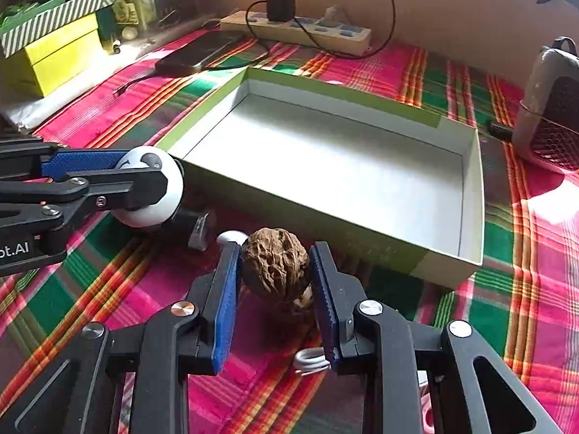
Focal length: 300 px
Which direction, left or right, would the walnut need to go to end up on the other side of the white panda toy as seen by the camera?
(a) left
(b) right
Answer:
(a)
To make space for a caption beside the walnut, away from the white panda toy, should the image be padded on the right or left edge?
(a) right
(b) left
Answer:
(a)
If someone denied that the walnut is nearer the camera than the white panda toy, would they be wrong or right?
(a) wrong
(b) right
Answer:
(a)
